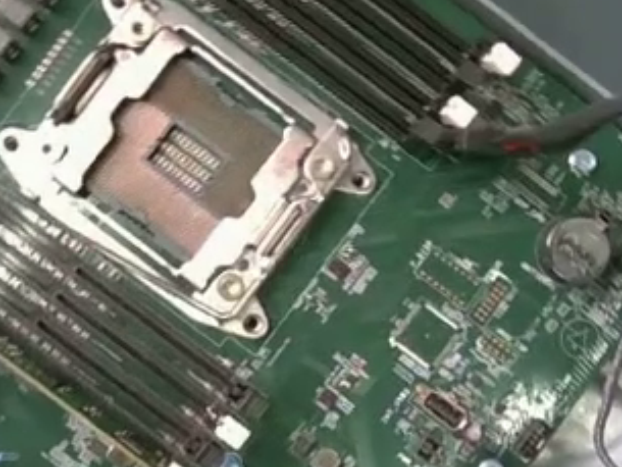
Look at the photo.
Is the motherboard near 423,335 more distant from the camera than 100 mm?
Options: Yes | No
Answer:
Yes
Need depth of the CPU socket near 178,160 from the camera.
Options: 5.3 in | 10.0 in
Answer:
10.0 in
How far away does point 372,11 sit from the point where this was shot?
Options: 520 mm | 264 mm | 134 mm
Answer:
264 mm
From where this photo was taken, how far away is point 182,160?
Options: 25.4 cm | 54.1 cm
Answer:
25.4 cm
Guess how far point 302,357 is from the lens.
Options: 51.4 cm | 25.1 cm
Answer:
25.1 cm
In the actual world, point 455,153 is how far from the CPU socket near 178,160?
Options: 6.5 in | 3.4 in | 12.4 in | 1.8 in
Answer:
3.4 in
